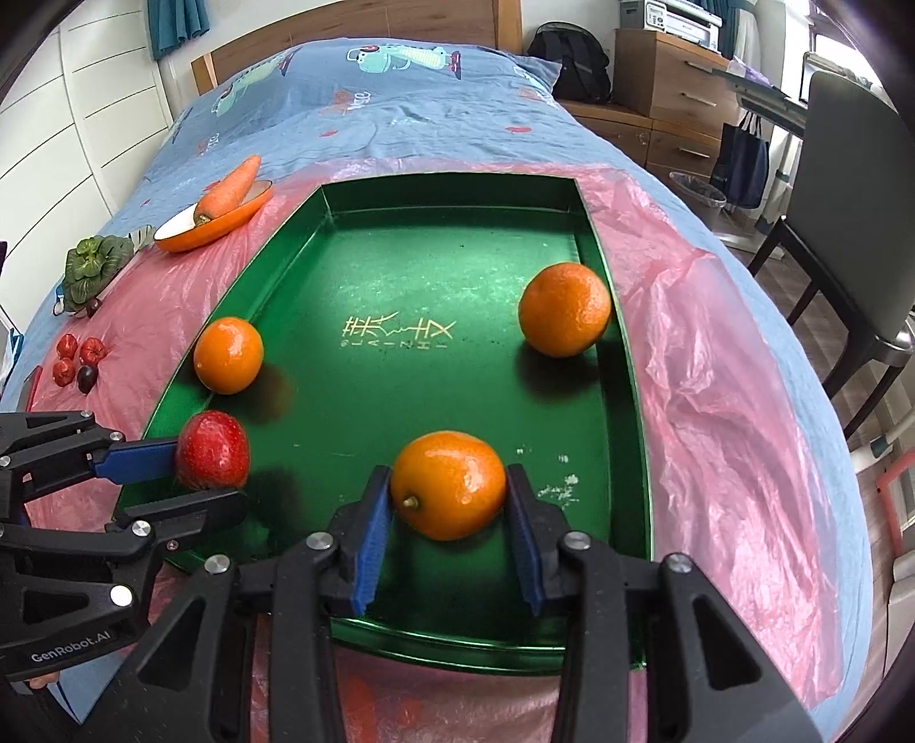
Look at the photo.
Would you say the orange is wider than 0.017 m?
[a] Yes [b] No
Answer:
[a]
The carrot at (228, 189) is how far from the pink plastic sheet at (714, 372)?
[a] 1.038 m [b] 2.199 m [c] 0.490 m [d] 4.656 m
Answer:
[c]
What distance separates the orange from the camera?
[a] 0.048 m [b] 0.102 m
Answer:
[b]
